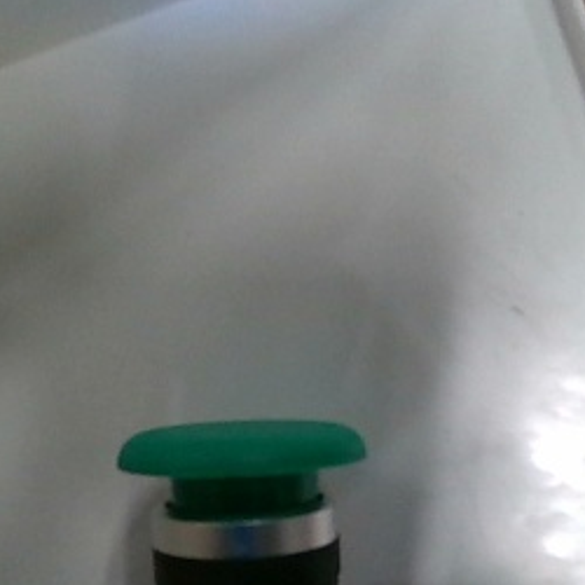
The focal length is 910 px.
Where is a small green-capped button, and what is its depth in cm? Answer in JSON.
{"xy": [232, 471], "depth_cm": 13.3}
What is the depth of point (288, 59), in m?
0.16
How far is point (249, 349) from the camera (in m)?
0.17
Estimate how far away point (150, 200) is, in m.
0.17
